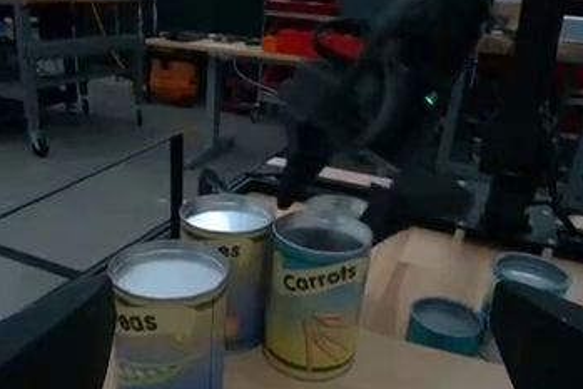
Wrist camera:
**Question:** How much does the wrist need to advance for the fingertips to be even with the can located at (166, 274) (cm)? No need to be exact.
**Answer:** 18 centimeters

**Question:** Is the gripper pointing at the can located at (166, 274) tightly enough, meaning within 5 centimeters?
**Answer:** no

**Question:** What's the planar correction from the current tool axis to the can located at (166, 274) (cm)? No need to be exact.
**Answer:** 7 centimeters left, 8 centimeters down

